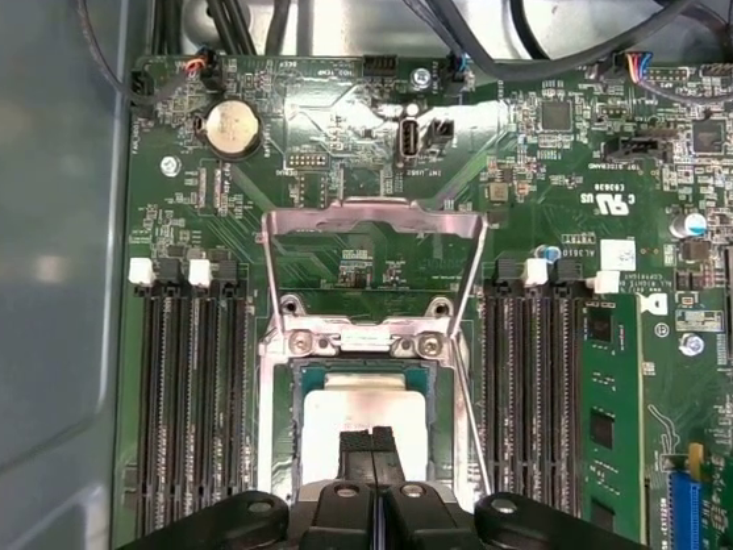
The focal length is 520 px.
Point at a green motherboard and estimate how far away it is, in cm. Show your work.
Position in the image: (608, 198)
Endpoints: (124, 300), (729, 303)
Size in pixels = √((729 − 124)² + (303 − 300)²) = 605 px
Real size ≈ 22.4 cm
Distance from the camera = focal length × real size ÷ size in pixels = 520 × 22.4 ÷ 605 = 19.3 cm
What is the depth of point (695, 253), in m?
0.190
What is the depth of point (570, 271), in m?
0.175
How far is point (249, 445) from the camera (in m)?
0.188
